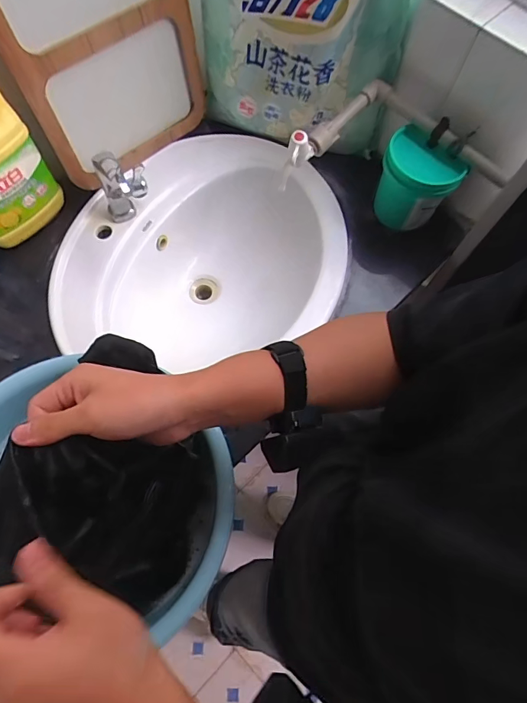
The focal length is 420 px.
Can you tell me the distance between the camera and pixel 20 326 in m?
0.661

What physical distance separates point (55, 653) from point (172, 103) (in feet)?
2.660

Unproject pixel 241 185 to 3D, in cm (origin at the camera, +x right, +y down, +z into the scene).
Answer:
(-4.0, -30.2, 76.2)

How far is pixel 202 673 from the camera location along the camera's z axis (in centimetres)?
111.4

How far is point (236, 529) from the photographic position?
1.260 meters

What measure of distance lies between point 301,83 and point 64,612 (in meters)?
0.762

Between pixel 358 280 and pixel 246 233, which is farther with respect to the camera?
pixel 246 233

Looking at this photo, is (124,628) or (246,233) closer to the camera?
(124,628)

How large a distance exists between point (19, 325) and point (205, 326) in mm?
324

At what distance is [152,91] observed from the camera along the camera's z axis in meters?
0.723

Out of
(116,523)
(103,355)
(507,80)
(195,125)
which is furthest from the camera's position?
(195,125)

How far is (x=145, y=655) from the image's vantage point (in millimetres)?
255

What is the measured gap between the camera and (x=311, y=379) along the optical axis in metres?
0.360

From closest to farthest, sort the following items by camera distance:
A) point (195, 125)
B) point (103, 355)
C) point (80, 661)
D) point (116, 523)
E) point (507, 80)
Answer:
point (80, 661)
point (116, 523)
point (103, 355)
point (507, 80)
point (195, 125)

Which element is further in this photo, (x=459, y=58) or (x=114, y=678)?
(x=459, y=58)

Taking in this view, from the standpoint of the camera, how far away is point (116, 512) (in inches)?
12.80

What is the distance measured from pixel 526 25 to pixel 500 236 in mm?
276

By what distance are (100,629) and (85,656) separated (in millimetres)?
14

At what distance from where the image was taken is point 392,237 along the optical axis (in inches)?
30.13

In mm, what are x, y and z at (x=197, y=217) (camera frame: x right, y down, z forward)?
(-122, -248, 778)

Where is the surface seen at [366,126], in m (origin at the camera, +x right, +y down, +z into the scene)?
(0.181, -0.395, 0.736)

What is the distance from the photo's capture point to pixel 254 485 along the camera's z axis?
1.310 metres

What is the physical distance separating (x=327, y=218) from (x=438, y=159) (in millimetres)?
206
